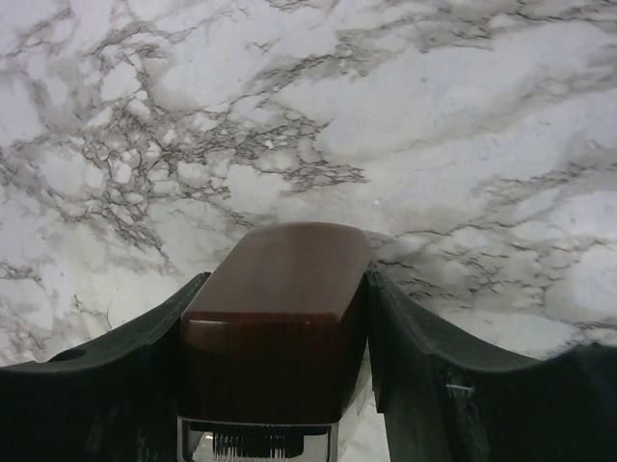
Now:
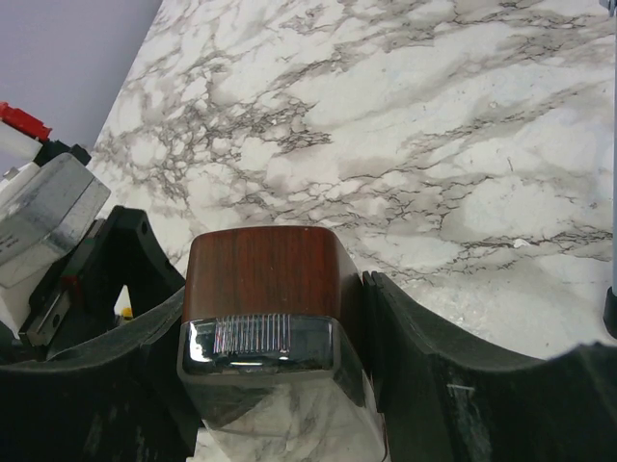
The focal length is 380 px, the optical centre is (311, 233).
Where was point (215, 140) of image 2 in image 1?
[180, 164]
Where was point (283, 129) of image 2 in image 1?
[287, 156]
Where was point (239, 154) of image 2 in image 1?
[226, 189]
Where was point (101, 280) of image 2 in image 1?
moved
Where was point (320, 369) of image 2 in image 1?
moved
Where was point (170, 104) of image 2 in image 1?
[84, 102]
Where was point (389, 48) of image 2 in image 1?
[426, 46]
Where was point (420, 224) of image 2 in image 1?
[517, 298]
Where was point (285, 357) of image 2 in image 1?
moved
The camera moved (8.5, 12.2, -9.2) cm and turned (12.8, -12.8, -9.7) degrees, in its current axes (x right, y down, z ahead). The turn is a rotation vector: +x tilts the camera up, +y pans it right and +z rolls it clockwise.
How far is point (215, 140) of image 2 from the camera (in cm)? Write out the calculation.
In image 1: (180, 164)
Lens distortion: small
Without the rotation = (180, 164) rotated by (-12.8, 12.8, 9.7) degrees = (277, 238)
Shift in y = 238 − 140 = 98 px
Pixels from centre = 238 − 233 = 5 px
Depth = (focal length × move down − pixels from centre × move ahead) ÷ shift = (380 × 12.2 − 5 × (-9.2)) ÷ 98 = (4636 − (-46)) ÷ 98 = 4682 ÷ 98 = 47.8 cm
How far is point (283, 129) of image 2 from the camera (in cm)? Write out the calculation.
In image 1: (287, 156)
Lens distortion: small
Without the rotation = (287, 156) rotated by (-12.8, 12.8, 9.7) degrees = (378, 246)
Shift in y = 246 − 129 = 117 px
Pixels from centre = 246 − 233 = 13 px
Depth = (focal length × move down − pixels from centre × move ahead) ÷ shift = (380 × 12.2 − 13 × (-9.2)) ÷ 117 = (4636 − (-119.6)) ÷ 117 = 4755.6 ÷ 117 = 40.6 cm
